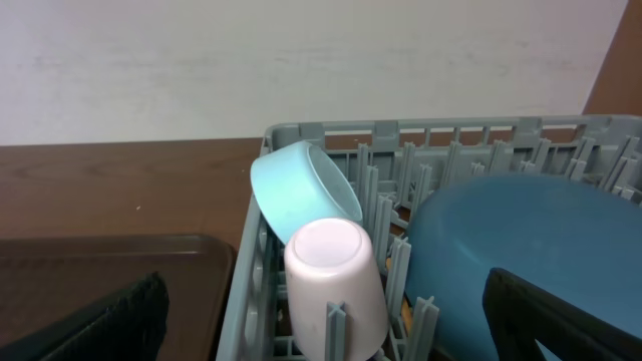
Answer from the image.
the small light-blue bowl at pixel column 304, row 194 left-right relation to gripper ... left
claw tip to the pinkish-white cup distance ... 102 mm
the small light-blue bowl at pixel column 304, row 194 ahead of fingertips along the tool axis ... 151 mm
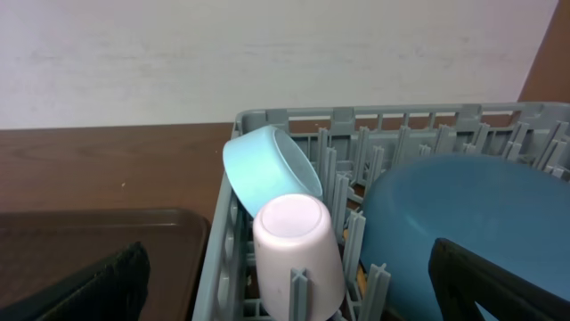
the small light-blue bowl at pixel column 270, row 170 left-right relation to gripper ... left
claw tip to the blue plate at pixel column 479, row 201 distance ... 201 mm
the small light-blue bowl at pixel column 270, row 170 ahead of fingertips along the tool axis ... 152 mm
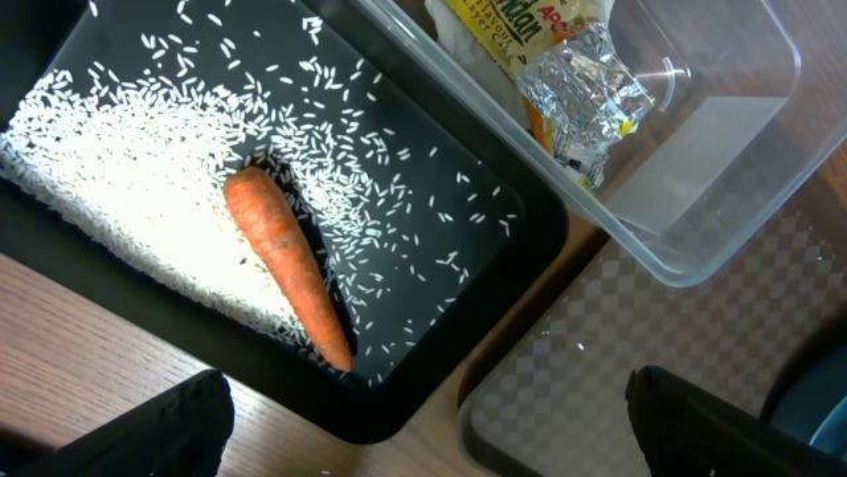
the orange carrot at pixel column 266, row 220 left-right relation to gripper ... left
claw tip to the black tray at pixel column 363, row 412 distance ... 208 mm
the orange carrot ahead of fingertips along the tool axis ... 132 mm
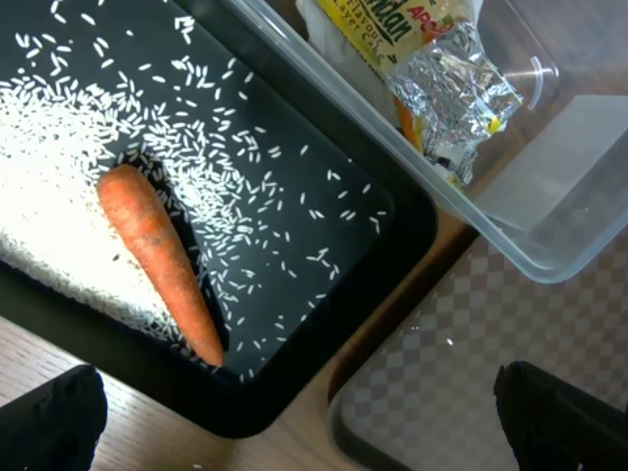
the orange carrot at pixel column 130, row 202 left-right relation to gripper ... left
claw tip to the black tray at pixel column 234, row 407 distance ... 208 mm
the orange carrot at pixel column 130, row 202 ahead of fingertips along the tool axis ... 133 mm
